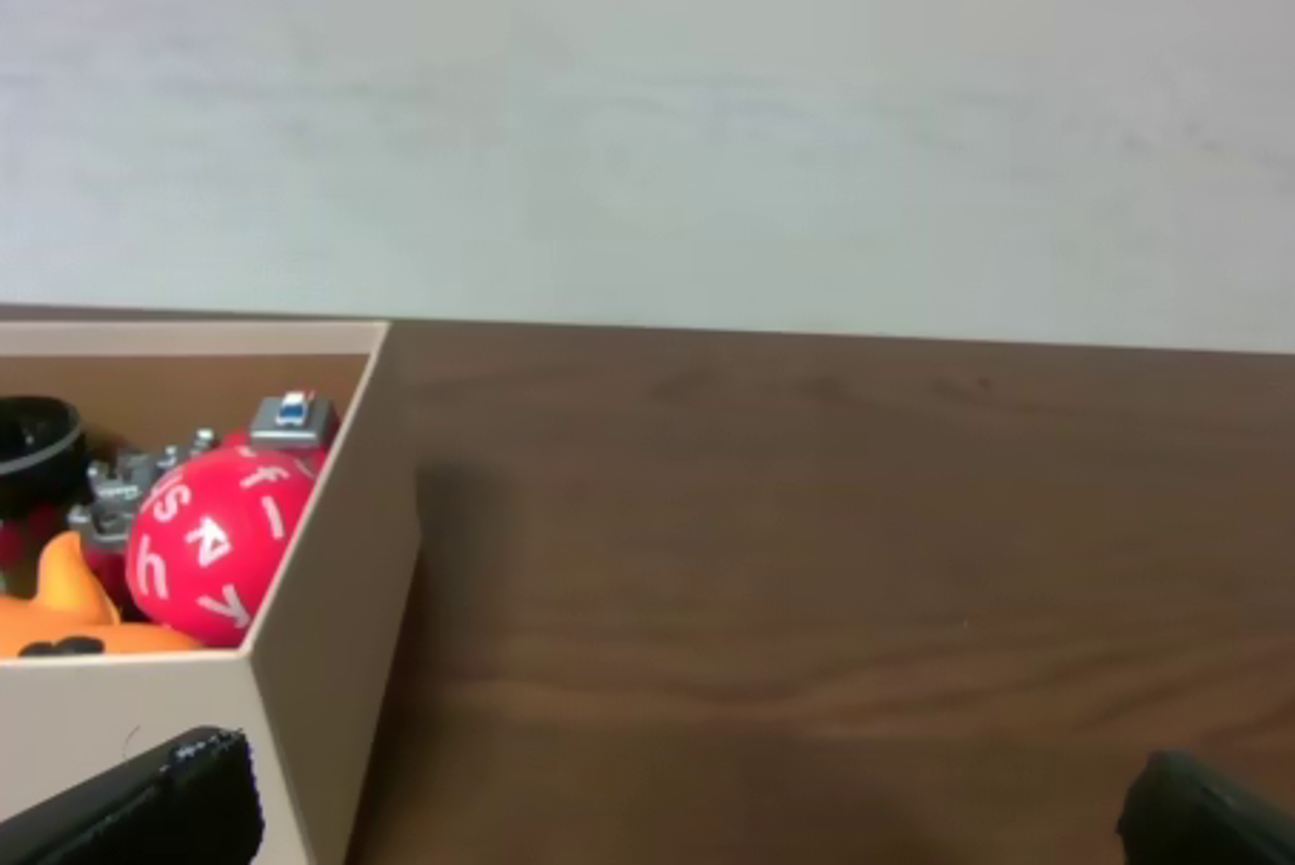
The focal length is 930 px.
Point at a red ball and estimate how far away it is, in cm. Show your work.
Location: (218, 518)
Opposite edges: (169, 627), (248, 450)
Size in pixels = √((248 − 169)² + (627 − 450)²) = 194 px
True size ≈ 5.8 cm
Depth = focal length × true size / size in pixels = 930 × 5.8 / 194 = 27.8 cm
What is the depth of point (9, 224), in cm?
57.6
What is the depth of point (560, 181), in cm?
55.9
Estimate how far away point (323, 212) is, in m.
0.571
